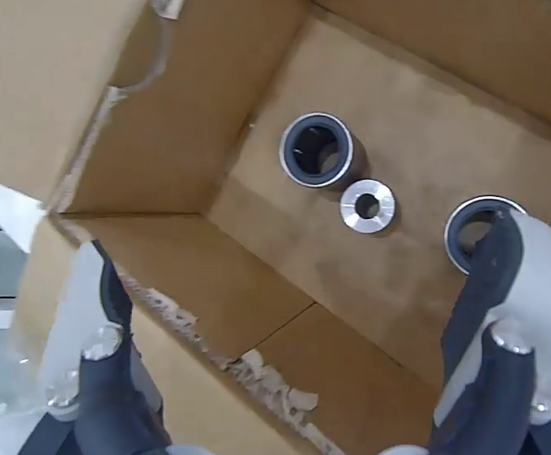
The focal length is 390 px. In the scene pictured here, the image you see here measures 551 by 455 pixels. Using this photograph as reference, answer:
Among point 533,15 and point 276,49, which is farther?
point 276,49

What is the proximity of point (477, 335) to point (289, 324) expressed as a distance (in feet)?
0.652

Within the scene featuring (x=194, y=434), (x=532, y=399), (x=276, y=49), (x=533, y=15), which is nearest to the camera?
(x=532, y=399)

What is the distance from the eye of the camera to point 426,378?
30.1 cm

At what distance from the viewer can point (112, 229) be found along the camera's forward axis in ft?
0.857

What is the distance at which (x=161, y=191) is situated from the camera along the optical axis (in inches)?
12.28

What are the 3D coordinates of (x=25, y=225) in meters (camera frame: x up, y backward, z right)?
(0.002, -0.490, -0.306)

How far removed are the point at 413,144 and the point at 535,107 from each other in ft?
0.296

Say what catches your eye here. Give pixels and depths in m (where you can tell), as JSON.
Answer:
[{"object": "open box", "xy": [457, 11], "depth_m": 0.197}, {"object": "small silver ring", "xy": [368, 206]}, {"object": "dark sleeve", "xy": [322, 150], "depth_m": 0.285}]

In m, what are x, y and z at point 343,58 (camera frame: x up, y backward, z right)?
(0.143, -0.320, 0.055)

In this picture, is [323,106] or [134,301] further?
[323,106]

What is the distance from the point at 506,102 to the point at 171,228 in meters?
0.276

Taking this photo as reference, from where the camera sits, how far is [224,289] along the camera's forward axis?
0.881 feet

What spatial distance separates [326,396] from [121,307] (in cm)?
15.2

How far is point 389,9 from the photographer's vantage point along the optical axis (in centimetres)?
24.7

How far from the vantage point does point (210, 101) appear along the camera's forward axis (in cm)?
29.4

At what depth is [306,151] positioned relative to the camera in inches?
10.94

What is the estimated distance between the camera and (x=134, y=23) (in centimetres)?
21.1
